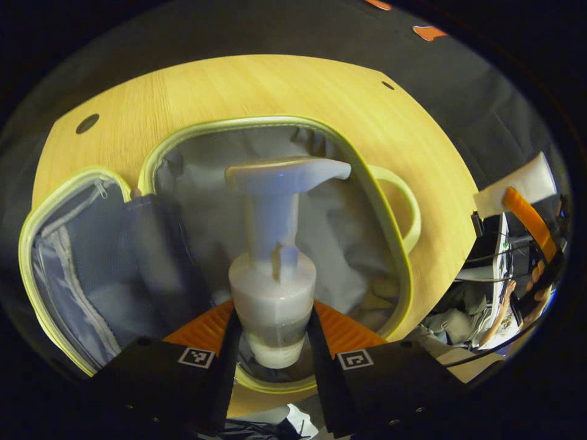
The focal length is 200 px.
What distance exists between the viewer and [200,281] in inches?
6.15

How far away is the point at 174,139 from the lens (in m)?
0.157

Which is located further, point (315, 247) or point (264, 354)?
point (315, 247)

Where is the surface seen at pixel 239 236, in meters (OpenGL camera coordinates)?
(-0.053, -0.018, -0.189)

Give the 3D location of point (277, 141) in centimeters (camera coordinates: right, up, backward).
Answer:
(-1.6, 10.1, -20.5)

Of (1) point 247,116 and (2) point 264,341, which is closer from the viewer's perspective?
(2) point 264,341

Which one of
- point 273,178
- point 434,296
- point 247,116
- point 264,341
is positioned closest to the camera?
point 273,178

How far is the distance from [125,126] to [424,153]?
2.067 ft

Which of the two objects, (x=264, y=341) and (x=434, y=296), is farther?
(x=434, y=296)

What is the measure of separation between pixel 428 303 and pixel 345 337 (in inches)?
12.48

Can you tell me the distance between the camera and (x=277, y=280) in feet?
0.291

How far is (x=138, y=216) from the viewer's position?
12.4cm

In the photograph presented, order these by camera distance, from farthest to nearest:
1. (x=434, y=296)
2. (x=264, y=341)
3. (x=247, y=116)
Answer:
(x=434, y=296), (x=247, y=116), (x=264, y=341)

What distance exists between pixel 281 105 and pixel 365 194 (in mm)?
233

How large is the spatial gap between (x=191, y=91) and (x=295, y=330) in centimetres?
40.6

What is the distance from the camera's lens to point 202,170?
0.191 meters

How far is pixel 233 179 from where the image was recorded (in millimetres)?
73

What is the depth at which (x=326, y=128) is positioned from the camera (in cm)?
19.4

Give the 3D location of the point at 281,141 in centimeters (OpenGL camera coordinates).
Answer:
(-1.2, 10.2, -20.6)

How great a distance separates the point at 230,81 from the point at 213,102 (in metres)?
0.081

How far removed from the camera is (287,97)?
0.963 ft

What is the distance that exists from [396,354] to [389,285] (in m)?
0.147

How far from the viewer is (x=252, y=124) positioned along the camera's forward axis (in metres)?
0.183
